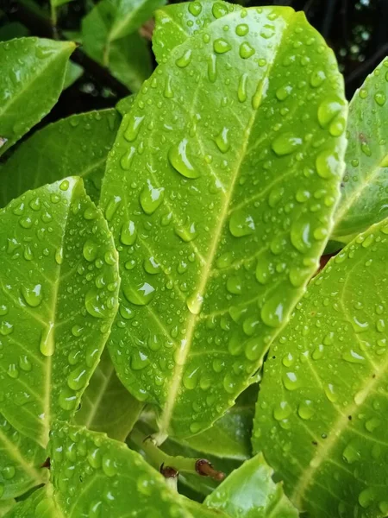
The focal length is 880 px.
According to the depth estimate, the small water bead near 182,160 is 19.6 cm from the camera.
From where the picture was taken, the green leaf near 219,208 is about 19.6 cm away.
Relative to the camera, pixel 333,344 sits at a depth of 20.8 cm.
